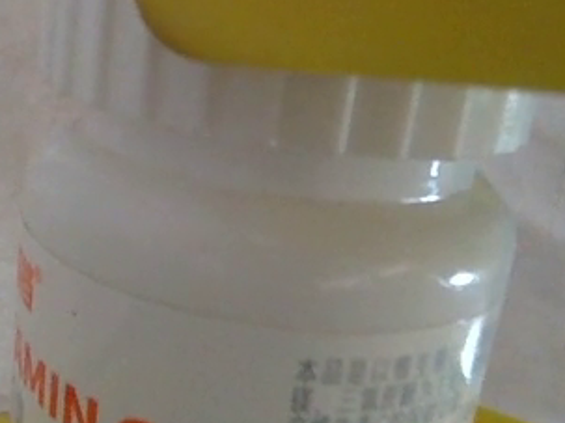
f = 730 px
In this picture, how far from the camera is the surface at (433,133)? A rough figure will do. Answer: About 0.06 meters.
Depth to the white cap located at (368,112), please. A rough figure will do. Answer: That's 0.06 meters.
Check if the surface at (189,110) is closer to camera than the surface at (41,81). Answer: Yes
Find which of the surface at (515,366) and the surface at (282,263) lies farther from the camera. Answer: The surface at (515,366) is further.
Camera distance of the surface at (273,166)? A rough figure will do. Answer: Depth: 0.06 meters.
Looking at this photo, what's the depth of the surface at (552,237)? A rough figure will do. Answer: Depth: 0.43 meters.
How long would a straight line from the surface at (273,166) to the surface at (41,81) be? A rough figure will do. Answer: About 0.34 meters apart.
